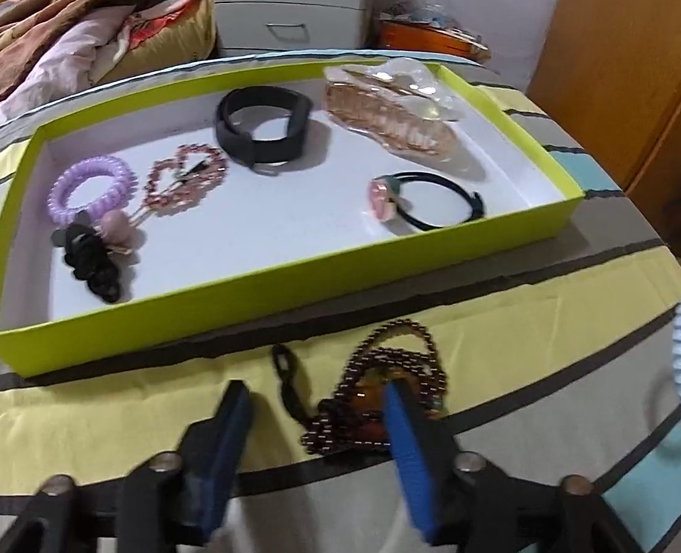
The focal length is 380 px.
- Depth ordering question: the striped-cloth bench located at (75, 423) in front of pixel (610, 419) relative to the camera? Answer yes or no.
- Yes.
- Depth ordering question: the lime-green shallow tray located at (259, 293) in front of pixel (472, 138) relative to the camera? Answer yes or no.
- Yes.
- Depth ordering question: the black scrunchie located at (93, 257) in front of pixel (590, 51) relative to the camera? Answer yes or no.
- Yes.
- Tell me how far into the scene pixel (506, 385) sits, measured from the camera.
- 13.5cm.
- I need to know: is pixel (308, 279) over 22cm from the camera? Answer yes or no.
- No.
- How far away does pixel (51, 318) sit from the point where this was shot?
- 12.4cm.
